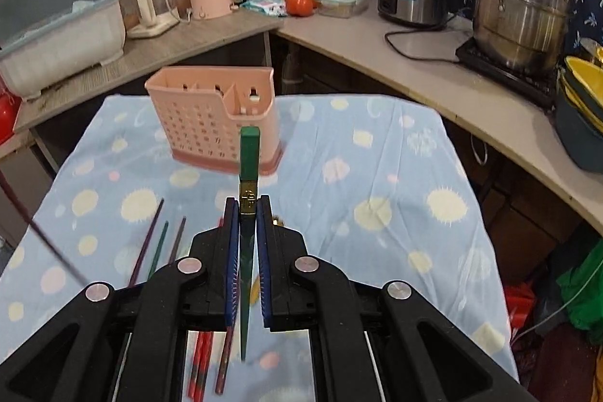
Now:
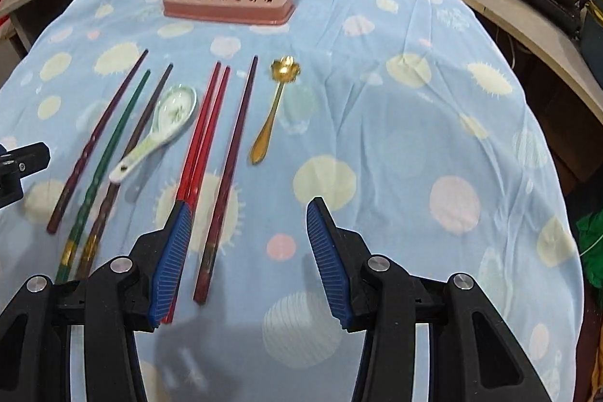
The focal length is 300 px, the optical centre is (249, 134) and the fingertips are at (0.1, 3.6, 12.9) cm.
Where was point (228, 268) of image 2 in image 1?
[236, 374]
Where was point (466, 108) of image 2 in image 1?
[418, 243]
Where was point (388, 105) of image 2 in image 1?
[350, 255]
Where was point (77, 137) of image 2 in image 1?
[117, 277]
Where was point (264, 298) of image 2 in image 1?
[260, 390]
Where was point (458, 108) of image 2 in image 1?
[410, 246]
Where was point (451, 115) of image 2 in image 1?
[401, 257]
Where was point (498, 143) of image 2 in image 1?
[440, 272]
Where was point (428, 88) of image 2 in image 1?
[386, 231]
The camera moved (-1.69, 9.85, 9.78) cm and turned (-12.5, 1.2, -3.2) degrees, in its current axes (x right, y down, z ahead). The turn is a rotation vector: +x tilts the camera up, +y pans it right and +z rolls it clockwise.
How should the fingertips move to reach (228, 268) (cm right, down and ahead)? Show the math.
In image 1: (236, 374)
Lens distortion: too large to triangulate
Depth by eye ≈ 17.6 cm
Right of the camera ≈ -1.3 cm
Down from the camera ≈ 8.5 cm
From the fingertips = (right, down, depth) - fingertips = (-1.3, 8.5, 17.6) - (0.1, 3.6, 12.9) = (-1.4, 4.9, 4.7) cm
Is that point where the fingertips would close? no
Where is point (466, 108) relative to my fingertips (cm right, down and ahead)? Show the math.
In image 1: (418, 243)
Lens distortion: too large to triangulate
Depth by eye ≈ 23.0 cm
Right of the camera ≈ 20.7 cm
Down from the camera ≈ -2.5 cm
From the fingertips = (right, down, depth) - fingertips = (20.7, -2.5, 23.0) - (0.1, 3.6, 12.9) = (20.6, -6.1, 10.1) cm
Is that point where the fingertips would close? no
